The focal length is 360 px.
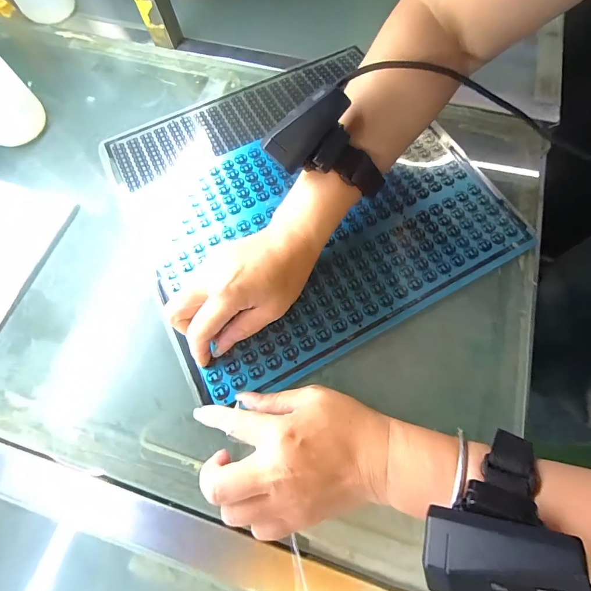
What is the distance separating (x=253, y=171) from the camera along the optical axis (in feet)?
1.26

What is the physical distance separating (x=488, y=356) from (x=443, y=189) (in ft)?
0.58

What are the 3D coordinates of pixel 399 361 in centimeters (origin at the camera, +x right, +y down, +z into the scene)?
(9.6, 5.8, 32.6)

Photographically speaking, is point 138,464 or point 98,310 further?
point 98,310

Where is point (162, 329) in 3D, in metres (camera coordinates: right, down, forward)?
(-0.126, 0.030, 0.350)

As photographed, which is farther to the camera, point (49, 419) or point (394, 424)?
point (49, 419)

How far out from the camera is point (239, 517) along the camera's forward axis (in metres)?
0.25

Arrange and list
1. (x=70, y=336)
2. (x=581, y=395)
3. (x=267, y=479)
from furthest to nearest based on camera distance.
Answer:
(x=581, y=395) > (x=70, y=336) > (x=267, y=479)

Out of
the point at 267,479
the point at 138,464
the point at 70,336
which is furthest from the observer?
the point at 70,336

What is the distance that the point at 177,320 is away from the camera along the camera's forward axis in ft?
0.95

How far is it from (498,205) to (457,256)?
7.9 cm

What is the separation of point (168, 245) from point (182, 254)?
0.02 metres

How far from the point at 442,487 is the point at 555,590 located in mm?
68

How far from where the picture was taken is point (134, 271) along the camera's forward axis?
0.36 metres

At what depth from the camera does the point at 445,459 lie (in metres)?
0.23

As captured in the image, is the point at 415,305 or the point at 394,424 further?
the point at 415,305

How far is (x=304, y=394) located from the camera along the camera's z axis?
0.942 ft

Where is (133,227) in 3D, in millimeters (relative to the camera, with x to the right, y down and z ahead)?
(-168, -73, 376)

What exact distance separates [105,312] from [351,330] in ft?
0.77

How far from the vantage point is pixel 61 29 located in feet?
1.58

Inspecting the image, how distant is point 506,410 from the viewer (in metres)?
0.29

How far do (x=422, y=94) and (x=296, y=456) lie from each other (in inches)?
11.18

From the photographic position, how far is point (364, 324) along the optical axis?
1.063ft
